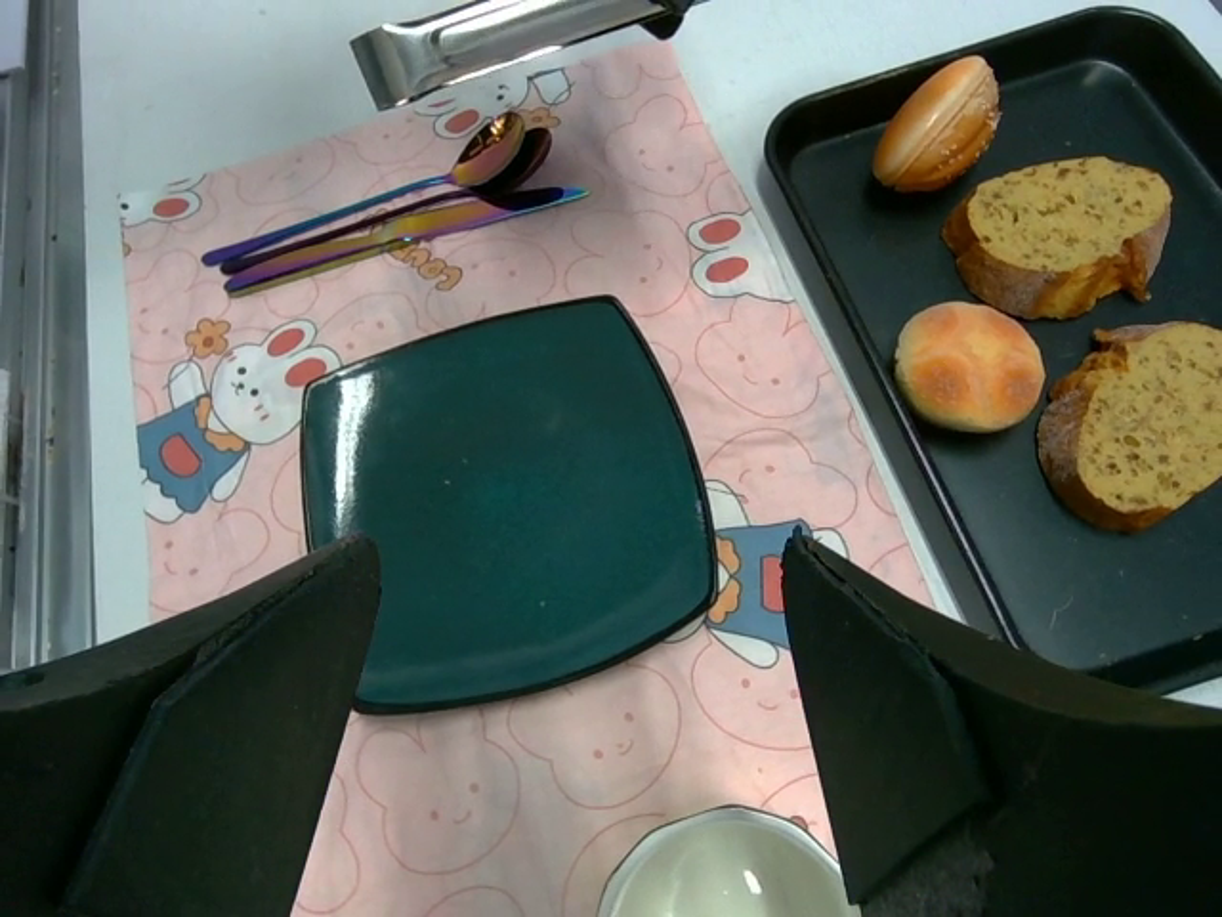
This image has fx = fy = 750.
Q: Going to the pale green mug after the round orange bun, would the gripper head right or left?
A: left
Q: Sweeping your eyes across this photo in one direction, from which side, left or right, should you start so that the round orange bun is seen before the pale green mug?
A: right
